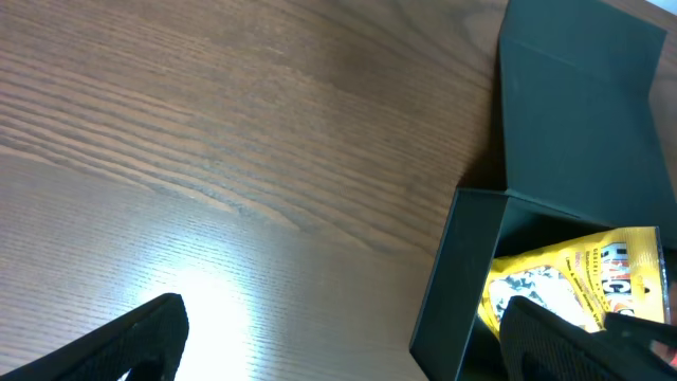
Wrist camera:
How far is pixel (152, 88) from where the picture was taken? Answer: Estimated at 303 mm.
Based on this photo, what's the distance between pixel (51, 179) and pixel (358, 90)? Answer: roughly 284 mm
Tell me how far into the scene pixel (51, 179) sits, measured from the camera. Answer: Its depth is about 294 mm.
